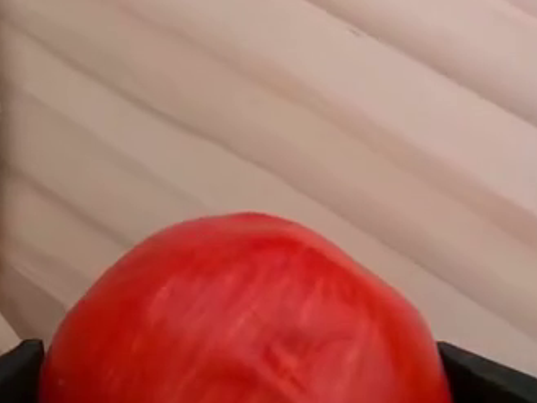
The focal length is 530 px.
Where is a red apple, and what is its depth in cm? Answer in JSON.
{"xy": [244, 380], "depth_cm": 7.4}
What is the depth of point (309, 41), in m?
0.15
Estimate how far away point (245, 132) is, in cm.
15.2
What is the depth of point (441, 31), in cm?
15.0
